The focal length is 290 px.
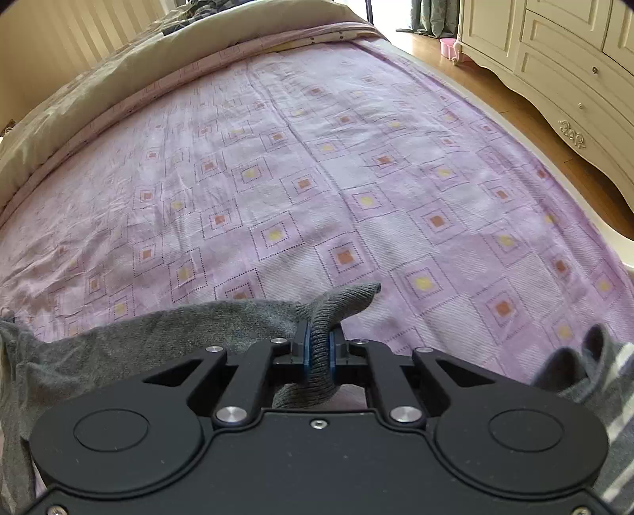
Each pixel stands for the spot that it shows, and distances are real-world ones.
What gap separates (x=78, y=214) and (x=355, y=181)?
1.292ft

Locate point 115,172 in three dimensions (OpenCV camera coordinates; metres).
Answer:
(-0.309, -0.132, 0.351)

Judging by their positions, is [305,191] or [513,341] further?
[305,191]

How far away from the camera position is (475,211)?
0.22 m

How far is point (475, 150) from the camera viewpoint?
0.860ft

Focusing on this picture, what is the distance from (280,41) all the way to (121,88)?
34.3 centimetres

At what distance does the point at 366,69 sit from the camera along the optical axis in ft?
1.28

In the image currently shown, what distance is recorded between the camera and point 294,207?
0.25 metres

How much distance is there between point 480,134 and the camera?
27.7 centimetres

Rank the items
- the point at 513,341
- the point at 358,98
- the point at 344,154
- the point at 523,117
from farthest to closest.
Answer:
the point at 523,117 > the point at 358,98 > the point at 344,154 > the point at 513,341

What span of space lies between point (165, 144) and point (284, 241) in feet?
0.89

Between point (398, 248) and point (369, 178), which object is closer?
point (398, 248)

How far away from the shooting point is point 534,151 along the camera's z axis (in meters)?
0.26

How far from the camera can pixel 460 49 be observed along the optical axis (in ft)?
4.25

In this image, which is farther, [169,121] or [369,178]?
[169,121]

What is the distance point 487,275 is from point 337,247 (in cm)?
11.2

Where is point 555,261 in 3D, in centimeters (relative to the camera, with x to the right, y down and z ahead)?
(19.0, 0.1, 18.6)

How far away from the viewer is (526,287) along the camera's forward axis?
179 mm

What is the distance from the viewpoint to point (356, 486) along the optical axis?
0.127ft

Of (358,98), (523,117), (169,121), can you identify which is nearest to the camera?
(358,98)

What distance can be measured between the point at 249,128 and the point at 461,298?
29.6 centimetres

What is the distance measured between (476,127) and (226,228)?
0.963ft

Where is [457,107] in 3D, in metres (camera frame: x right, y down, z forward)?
(0.171, -0.193, 0.309)
